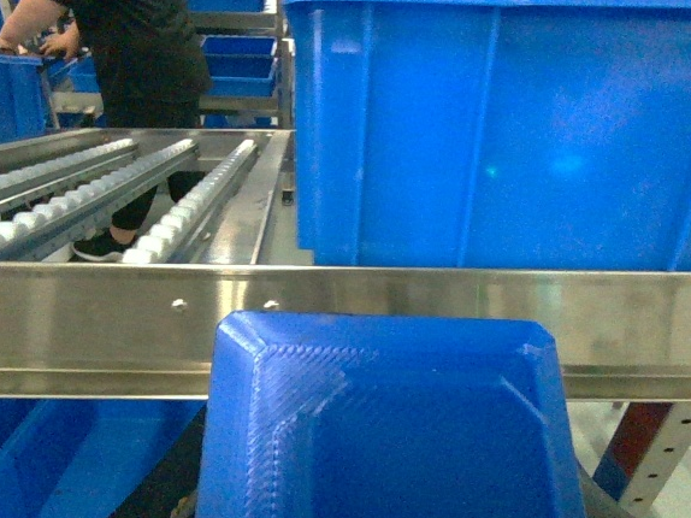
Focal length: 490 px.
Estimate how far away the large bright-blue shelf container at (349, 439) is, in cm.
6.4
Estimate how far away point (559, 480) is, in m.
0.06
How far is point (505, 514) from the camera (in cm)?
6.0
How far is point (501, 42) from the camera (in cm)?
25.1
